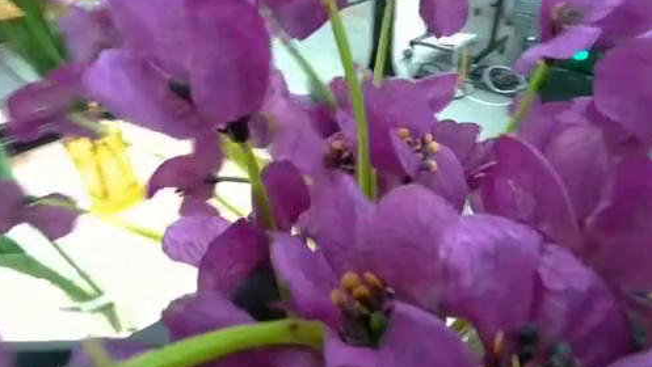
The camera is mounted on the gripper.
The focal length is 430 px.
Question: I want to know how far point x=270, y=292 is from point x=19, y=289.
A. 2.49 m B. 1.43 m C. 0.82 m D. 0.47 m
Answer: D.

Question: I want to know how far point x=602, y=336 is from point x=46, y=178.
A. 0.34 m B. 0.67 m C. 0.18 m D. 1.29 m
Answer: B.

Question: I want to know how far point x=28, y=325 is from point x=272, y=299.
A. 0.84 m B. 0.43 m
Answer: B.

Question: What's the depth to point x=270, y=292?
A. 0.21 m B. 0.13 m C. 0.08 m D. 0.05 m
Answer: C.

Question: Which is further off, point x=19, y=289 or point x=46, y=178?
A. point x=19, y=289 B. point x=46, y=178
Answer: B.

